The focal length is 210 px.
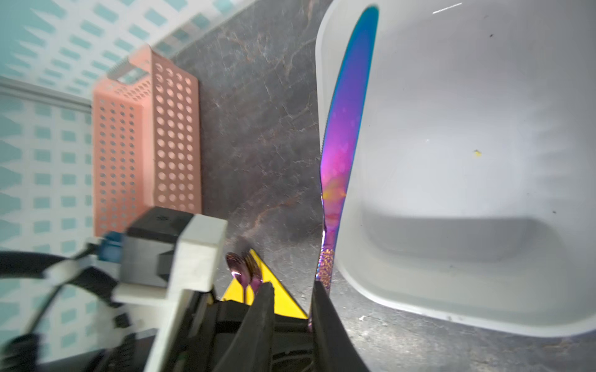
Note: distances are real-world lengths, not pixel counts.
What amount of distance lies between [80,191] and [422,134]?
34.84 inches

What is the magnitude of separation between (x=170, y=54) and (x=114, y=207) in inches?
11.92

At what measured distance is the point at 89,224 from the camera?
64.4cm

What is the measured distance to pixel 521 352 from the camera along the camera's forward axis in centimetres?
16.6

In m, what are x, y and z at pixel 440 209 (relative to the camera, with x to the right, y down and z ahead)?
(0.136, 0.027, 0.191)

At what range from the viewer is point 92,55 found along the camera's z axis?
0.46 metres

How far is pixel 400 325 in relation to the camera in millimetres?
208

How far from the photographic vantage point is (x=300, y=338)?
0.14 metres

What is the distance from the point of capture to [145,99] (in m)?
0.43

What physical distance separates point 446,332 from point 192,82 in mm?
452

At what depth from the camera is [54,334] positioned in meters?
0.56

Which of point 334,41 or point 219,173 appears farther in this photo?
point 219,173

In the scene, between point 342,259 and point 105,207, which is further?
point 105,207

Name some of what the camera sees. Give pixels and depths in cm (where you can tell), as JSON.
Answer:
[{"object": "dark purple spoon", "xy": [237, 267], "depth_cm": 29.1}, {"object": "white bin", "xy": [354, 283], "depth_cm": 16.5}, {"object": "pink perforated basket", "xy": [145, 145]}, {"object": "knife", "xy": [345, 129]}]

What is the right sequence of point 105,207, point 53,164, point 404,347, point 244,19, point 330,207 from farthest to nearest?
point 53,164 → point 105,207 → point 244,19 → point 404,347 → point 330,207

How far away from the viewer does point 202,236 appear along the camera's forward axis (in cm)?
11.0

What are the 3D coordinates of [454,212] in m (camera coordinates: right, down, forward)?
(0.145, 0.029, 0.186)

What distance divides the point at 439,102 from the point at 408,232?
11.8 cm
